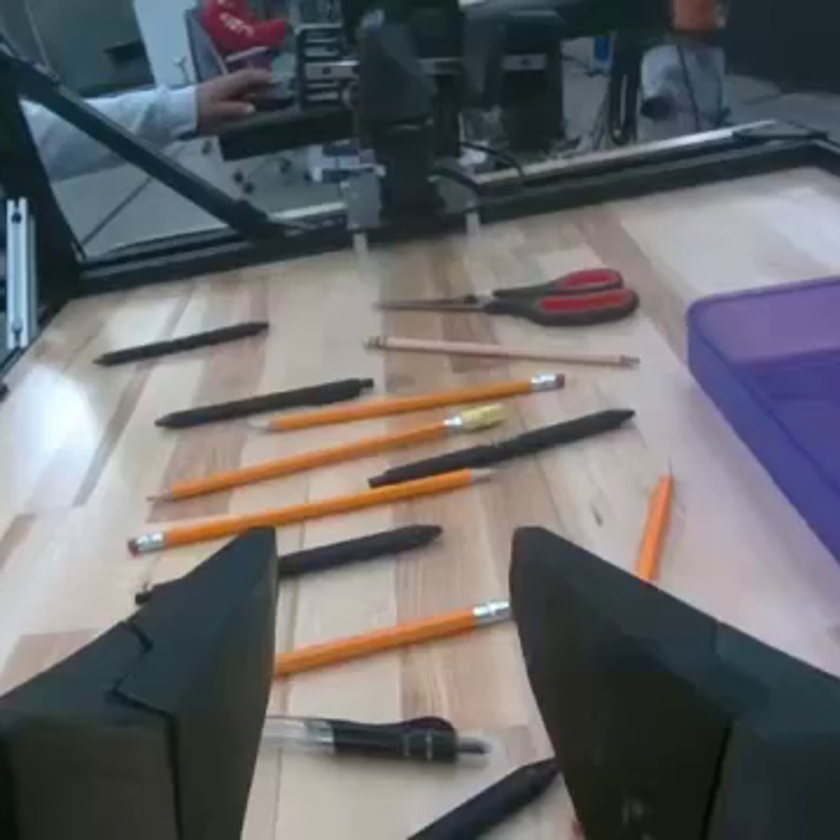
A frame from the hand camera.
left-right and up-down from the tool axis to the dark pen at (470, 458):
right by 63 mm and down by 97 mm
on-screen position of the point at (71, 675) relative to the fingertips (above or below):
below
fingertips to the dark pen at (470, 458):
287 mm
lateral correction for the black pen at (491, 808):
right
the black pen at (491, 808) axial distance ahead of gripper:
79 mm
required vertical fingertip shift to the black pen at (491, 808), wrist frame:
down by 135 mm
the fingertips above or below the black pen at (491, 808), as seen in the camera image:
above
